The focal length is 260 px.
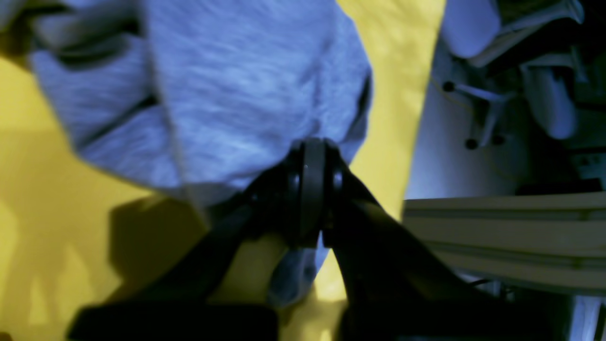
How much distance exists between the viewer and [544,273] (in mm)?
164

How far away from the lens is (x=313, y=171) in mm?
94

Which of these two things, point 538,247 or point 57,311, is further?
point 538,247

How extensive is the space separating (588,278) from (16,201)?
0.885ft

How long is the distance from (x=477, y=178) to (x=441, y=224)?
1.83 metres

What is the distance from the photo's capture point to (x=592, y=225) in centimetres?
15.0

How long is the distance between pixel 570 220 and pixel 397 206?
0.10 m

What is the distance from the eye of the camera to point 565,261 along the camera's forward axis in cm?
15.6

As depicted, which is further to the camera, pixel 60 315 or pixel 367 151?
pixel 367 151

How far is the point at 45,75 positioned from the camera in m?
0.08

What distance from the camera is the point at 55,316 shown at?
82 millimetres

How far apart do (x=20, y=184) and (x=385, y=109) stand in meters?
0.18

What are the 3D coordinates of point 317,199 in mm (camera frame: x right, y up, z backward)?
(3, -9, -93)

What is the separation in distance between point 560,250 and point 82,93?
0.26m

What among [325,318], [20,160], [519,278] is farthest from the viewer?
[519,278]

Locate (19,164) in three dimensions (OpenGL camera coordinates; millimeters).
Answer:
(-93, 3, -81)

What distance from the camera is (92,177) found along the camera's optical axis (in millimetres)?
90

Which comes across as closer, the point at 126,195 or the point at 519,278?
the point at 126,195

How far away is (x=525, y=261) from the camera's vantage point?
17.3 cm

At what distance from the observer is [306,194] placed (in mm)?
92

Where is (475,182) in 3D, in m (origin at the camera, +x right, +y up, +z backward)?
(1.125, -0.059, -1.725)

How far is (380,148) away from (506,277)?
13.0cm

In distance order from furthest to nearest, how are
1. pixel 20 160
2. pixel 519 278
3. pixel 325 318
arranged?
pixel 519 278
pixel 325 318
pixel 20 160
